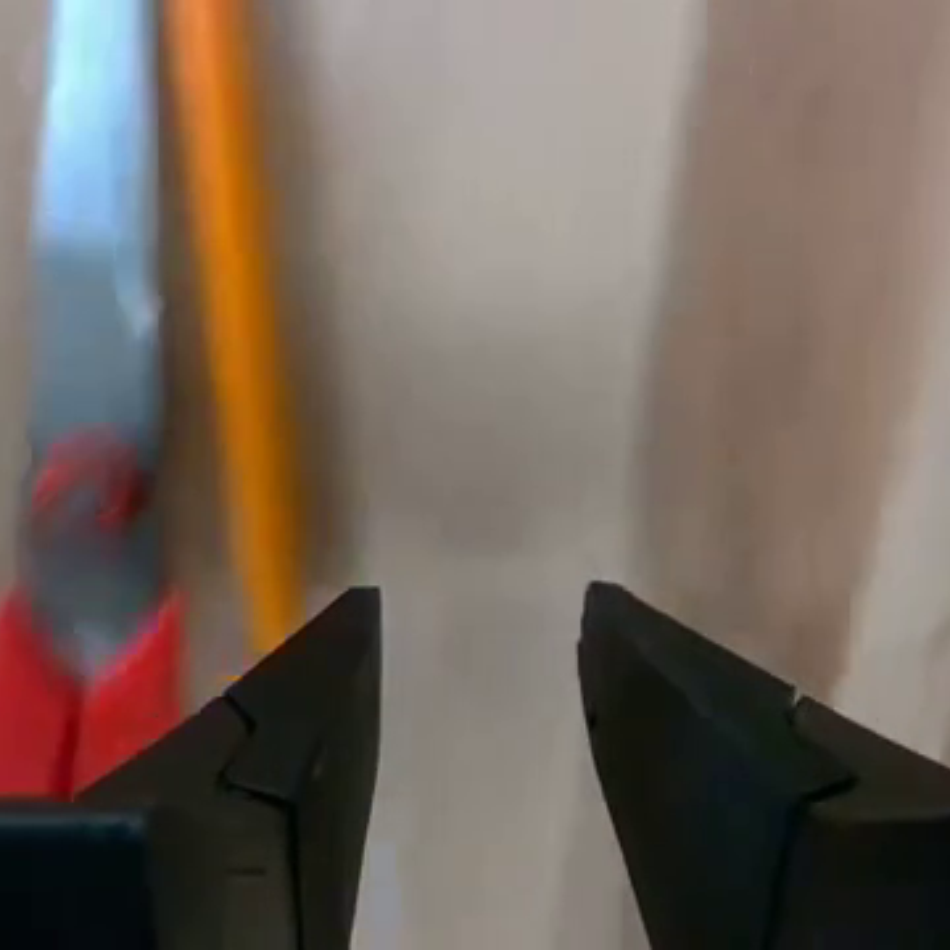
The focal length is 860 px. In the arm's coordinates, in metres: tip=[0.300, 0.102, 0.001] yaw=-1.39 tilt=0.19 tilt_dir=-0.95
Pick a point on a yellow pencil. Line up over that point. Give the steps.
Yellow pencil: at (233, 347)
Spot straight below the gripper: (476, 598)
Error right in the picture ≈ -0.031 m
Error up in the picture ≈ 0.037 m
Picture right, in the arm's axes = (cos(yaw), sin(yaw)) = (cos(-1.39), sin(-1.39)) = (0.180, -0.984)
Picture up, in the arm's axes = (-sin(yaw), cos(yaw)) = (0.984, 0.180)
Move = error right · picture right + error up · picture up = -0.031 · (0.180, -0.984) + 0.037 · (0.984, 0.180) = (0.031, 0.037) m
Target = tip + move = (0.300, 0.102) + (0.031, 0.037) = (0.331, 0.139) m
Distance to move = √(0.031² + 0.037²) = 0.048 m
Already lined up (within 0.02 m)? 0.048 ≥ 0.02, so no
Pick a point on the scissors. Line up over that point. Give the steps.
Scissors: at (83, 502)
Spot straight below the gripper: (476, 598)
Error right in the picture ≈ -0.049 m
Error up in the picture ≈ 0.019 m
Picture right, in the arm's axes = (cos(yaw), sin(yaw)) = (cos(-1.39), sin(-1.39)) = (0.180, -0.984)
Picture up, in the arm's axes = (-sin(yaw), cos(yaw)) = (0.984, 0.180)
Move = error right · picture right + error up · picture up = -0.049 · (0.180, -0.984) + 0.019 · (0.984, 0.180) = (0.010, 0.052) m
Target = tip + move = (0.300, 0.102) + (0.010, 0.052) = (0.310, 0.154) m
Distance to move = √(0.010² + 0.052²) = 0.053 m
Already lined up (within 0.02 m)? 0.053 ≥ 0.02, so no
